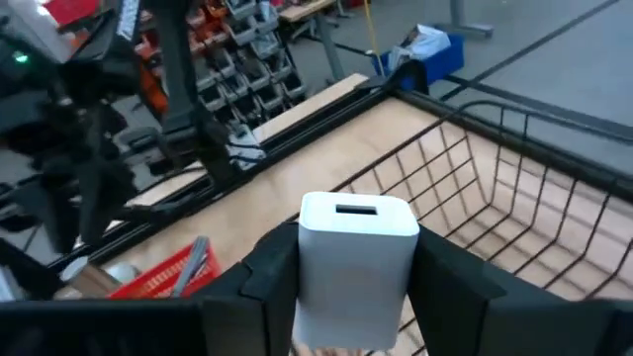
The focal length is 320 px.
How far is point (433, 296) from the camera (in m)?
0.08
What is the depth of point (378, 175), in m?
0.48
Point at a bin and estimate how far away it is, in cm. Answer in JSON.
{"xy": [514, 188], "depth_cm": 35.8}
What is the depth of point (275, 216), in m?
0.50
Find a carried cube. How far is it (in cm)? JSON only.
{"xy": [357, 258], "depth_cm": 8.9}
